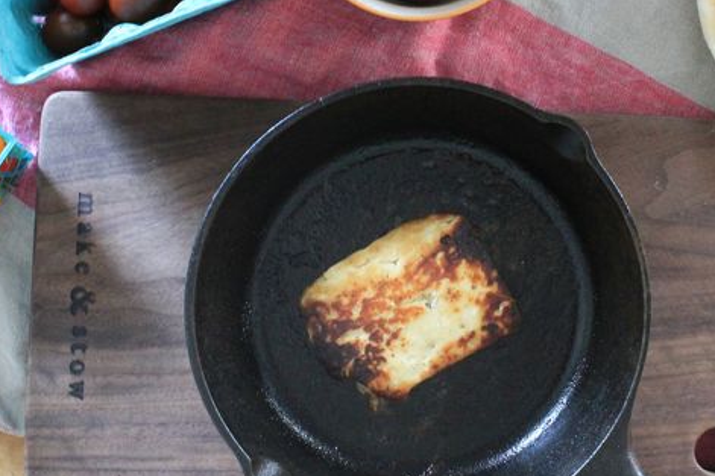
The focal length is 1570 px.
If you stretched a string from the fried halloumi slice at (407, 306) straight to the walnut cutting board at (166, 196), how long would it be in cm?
12.3
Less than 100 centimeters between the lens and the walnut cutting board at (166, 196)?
yes
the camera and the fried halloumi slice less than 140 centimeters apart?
yes
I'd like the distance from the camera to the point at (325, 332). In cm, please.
73.9
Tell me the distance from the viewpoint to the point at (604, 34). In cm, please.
74.6
